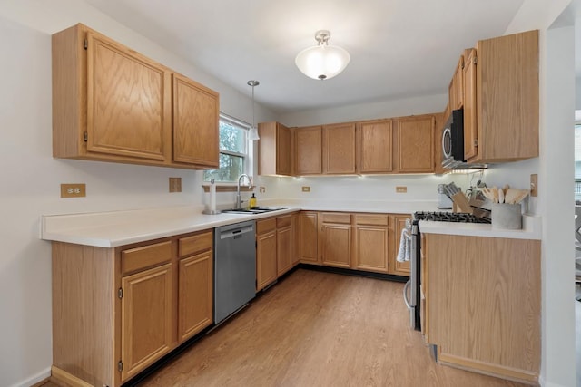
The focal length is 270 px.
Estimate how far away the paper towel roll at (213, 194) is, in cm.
277.0
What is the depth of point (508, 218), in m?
1.676
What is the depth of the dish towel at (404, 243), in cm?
244.9
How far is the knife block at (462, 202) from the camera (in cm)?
274.6
